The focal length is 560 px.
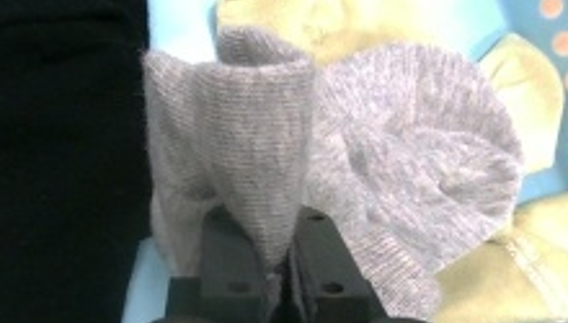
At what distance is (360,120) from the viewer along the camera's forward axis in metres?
0.185

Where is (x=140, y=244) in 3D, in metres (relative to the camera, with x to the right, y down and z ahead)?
(-0.045, 0.026, 0.171)

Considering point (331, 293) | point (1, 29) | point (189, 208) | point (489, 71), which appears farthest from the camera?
point (489, 71)

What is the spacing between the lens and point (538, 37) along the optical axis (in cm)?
23.6

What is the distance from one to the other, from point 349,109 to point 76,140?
0.085 meters

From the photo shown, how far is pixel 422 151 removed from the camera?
19.2cm

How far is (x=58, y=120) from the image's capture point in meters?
0.152

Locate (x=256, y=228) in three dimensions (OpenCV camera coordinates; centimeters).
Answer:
(-0.5, 1.2, 9.7)

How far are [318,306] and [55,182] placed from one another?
103 mm

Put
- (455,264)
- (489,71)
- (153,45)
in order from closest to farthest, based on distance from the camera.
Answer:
(153,45) → (455,264) → (489,71)

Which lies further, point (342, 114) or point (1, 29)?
point (342, 114)

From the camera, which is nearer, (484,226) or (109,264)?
(109,264)

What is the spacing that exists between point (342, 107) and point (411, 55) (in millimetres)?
34

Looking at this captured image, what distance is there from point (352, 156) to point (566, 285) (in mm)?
85

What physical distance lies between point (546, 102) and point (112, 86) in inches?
6.35

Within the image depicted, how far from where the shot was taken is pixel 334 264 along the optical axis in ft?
0.290

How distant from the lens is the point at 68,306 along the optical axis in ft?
0.507

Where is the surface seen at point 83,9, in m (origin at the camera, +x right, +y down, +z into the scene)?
(-0.056, -0.043, 0.156)

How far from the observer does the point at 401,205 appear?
184mm

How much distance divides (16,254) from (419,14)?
0.161 meters

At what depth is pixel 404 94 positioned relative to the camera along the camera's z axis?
0.198m

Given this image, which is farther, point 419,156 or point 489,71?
point 489,71

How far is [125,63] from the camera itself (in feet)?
0.531
